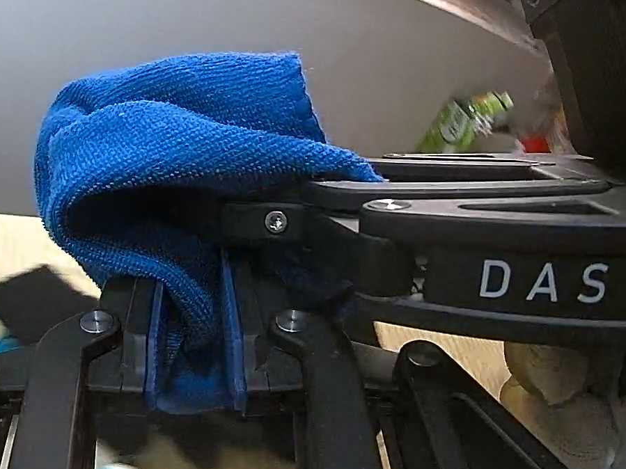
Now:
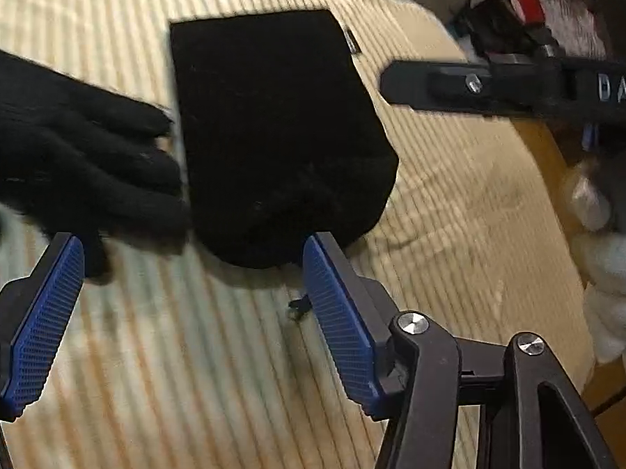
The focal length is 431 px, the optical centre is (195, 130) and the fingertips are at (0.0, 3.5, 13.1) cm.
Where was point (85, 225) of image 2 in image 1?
[205, 437]
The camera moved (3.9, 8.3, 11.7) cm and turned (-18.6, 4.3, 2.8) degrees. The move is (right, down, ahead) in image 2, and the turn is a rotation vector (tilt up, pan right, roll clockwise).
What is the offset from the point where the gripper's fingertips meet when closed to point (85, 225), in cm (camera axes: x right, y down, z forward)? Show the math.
Same point in image 1: (205, 437)
Lens distortion: too large to triangulate
Depth by eye ≈ 16.1 cm
Right of the camera ≈ -4.3 cm
Down from the camera ≈ 3.7 cm
From the fingertips = (right, down, depth) − fingertips = (-4.3, 3.7, 16.1) − (0.0, 3.5, 13.1) = (-4.3, 0.2, 3.0) cm
If I closed now, would that point be between the fingertips? no
